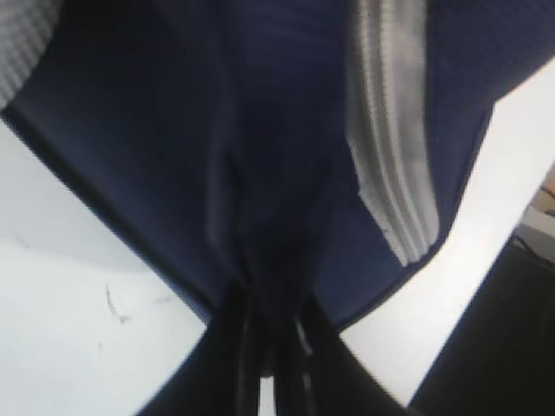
What distance separates pixel (487, 198) from pixel (371, 399)? Use inches. Tell me briefly.

Roughly 10.0 in in a straight line.

What distance separates pixel (552, 224) from pixel (382, 376)? Use inches. Tell me briefly.

Roughly 38.7 in in a straight line.

What distance separates pixel (87, 280) from pixel (525, 132)? Use inches. Tell me briefly.

Roughly 9.5 in in a straight line.

I need the depth offset of pixel (444, 272) relative to pixel (371, 399), please. Use inches. Tell me briefly.

by 9.0 in

Please tell me the depth of pixel (382, 376) as seen from the camera. Use inches. Answer in a sentence.

It's 11.9 in away.

